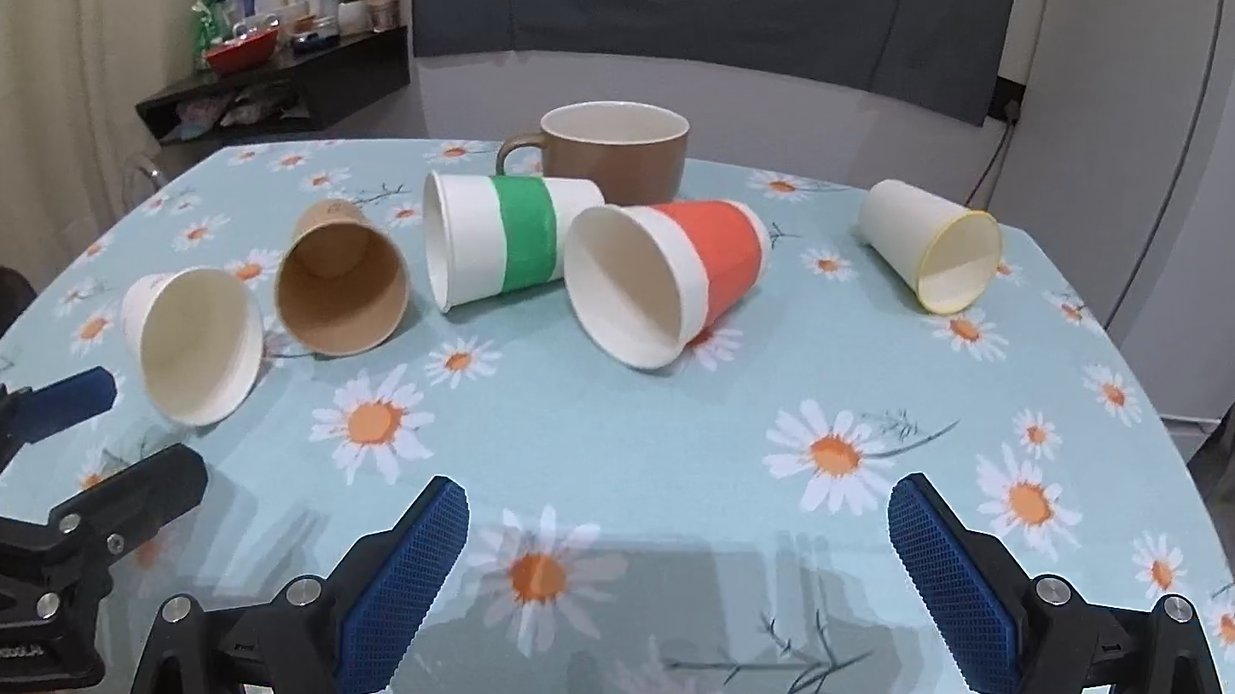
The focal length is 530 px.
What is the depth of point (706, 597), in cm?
16.3
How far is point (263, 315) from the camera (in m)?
0.244
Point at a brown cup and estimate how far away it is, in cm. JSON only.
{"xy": [623, 145], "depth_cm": 29.3}
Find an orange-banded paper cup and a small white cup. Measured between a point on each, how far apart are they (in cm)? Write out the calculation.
Orange-banded paper cup: at (652, 276), depth ≈ 23.6 cm
Small white cup: at (940, 245), depth ≈ 29.1 cm
Gap across the image ≈ 17.7 cm
Depth gap = 29.1 - 23.6 = 5.5 cm
Total distance = sqrt(gap across the image^2 + depth gap^2) = sqrt(17.7^2 + 5.5^2) = 18.5 cm
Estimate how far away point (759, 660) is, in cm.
14.6
